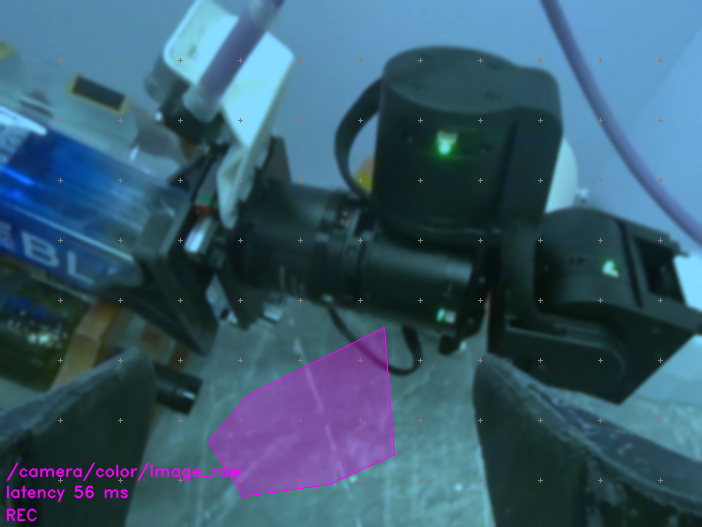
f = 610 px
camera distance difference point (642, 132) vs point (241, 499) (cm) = 48.8
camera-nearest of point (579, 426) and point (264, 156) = point (579, 426)
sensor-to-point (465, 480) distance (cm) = 62.4
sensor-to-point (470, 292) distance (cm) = 26.4
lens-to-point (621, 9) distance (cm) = 86.5
